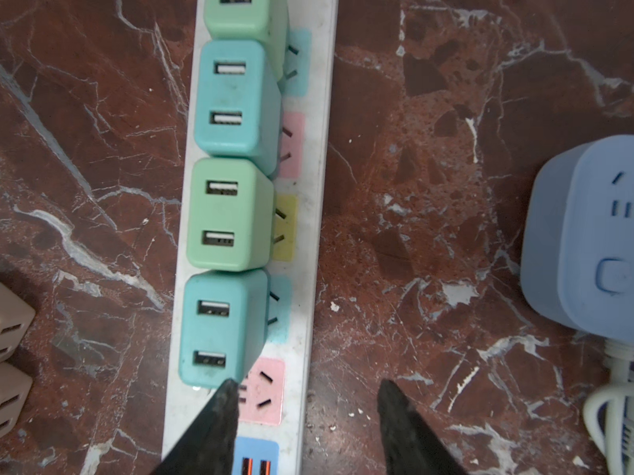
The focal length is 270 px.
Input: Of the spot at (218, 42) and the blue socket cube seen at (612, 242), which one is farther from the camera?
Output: blue socket cube seen at (612, 242)
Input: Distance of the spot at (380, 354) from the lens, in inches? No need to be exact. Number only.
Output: 7
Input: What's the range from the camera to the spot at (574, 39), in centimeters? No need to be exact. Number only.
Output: 17
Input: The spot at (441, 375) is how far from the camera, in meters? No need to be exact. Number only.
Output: 0.17
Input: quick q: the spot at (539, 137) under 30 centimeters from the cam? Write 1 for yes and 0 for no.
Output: 1
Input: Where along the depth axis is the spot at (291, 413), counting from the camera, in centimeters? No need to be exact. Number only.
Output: 14
